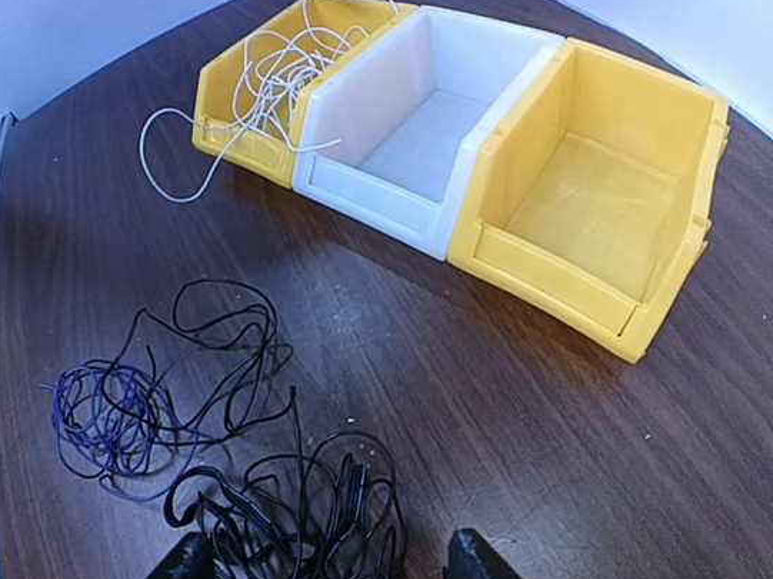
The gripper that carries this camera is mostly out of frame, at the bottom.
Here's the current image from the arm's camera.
In the plane normal to the approach direction, the tool must move to align with the yellow plastic bin @ (263, 157) by 45 mm to the left and 44 mm up.
As shown by the wrist cam, the gripper reaches the white plastic bin @ (373, 195) in aim by moving up.
The forward offset of the yellow plastic bin @ (263, 157) from the gripper's fingertips along the tool axis is 286 mm.
Seen from the wrist camera, the white plastic bin @ (373, 195) is offset from the fingertips by 28 mm to the right.
